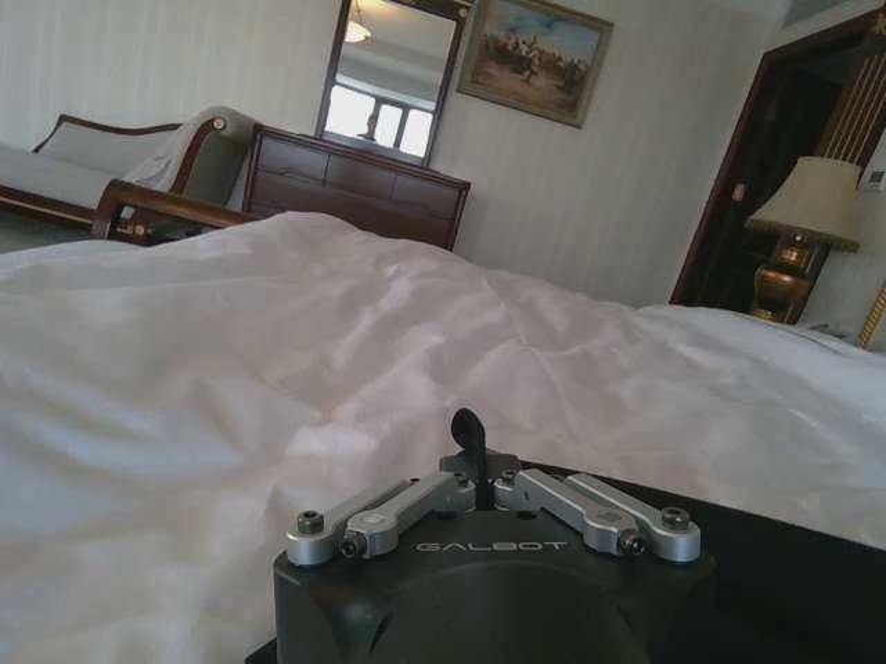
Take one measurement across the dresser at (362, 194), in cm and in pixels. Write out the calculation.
Actual size ≈ 113.2 cm
Endpoints: (250, 168), (460, 218)
Apparent size = √((460 − 250)² + (218 − 168)²) = 216 px
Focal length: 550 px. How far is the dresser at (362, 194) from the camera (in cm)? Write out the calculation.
Depth = focal length × actual size / apparent size = 550 × 113.2 / 216 = 288.2 cm
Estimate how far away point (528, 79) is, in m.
3.260
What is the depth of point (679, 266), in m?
3.650
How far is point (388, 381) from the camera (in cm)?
44.2
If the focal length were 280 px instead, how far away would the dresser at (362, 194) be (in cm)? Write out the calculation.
Depth = focal length × actual size / apparent size = 280 × 113.2 / 216 = 146.7 cm
